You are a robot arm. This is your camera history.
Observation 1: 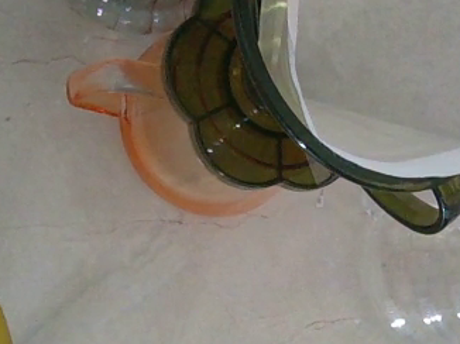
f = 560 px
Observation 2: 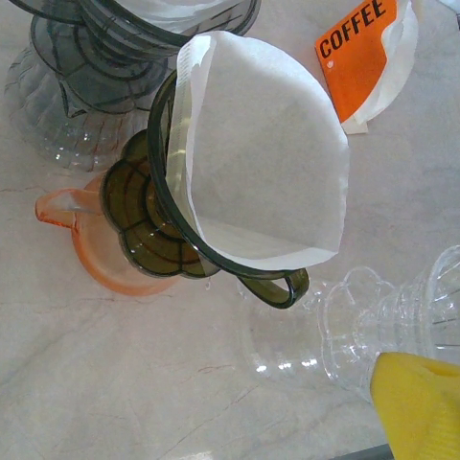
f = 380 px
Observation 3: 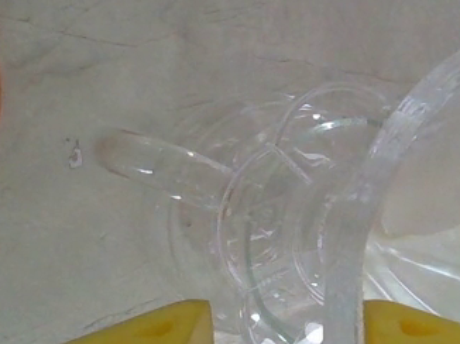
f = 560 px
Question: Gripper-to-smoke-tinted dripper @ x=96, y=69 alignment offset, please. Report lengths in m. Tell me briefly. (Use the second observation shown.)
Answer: 0.049 m left and 0.061 m up, then it's aligned.

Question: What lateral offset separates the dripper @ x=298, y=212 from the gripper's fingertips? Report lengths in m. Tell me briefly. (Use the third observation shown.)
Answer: Looks like 0.008 m right.

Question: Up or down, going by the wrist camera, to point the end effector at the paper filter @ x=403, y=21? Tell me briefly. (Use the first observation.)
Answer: Up, as the camera sees it.

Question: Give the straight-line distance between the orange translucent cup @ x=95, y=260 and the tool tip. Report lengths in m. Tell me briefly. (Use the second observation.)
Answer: Around 0.204 m to the orange translucent cup @ x=95, y=260.

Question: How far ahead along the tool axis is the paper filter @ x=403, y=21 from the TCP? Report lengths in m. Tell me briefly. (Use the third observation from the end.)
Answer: 0.131 m forward.

